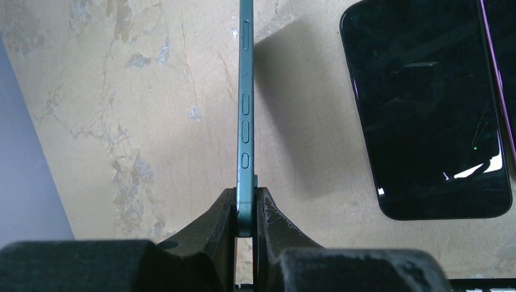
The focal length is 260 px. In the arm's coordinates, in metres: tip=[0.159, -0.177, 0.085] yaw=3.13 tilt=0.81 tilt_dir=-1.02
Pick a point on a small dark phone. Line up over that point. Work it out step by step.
Small dark phone: pixel (420, 65)
Where the gripper would land: (297, 165)
Offset right in the image ≈ 0.080 m
Offset up in the image ≈ 0.073 m
Image right, in the arm's axes = (cos(yaw), sin(yaw)) = (cos(3.13), sin(3.13)) = (-1.000, 0.012)
Image up, in the arm's axes = (-sin(yaw), cos(yaw)) = (-0.012, -1.000)
Move = offset right × image right + offset up × image up = 0.080 × (-1.000, 0.012) + 0.073 × (-0.012, -1.000) = (-0.081, -0.072) m
Target = tip + move = (0.159, -0.177) + (-0.081, -0.072) = (0.078, -0.249) m
Length of the move = √((-0.081)² + (-0.072)²) = 0.108 m
Lined up to begin with (within 0.02 m)? 0.108 ≥ 0.02, so no
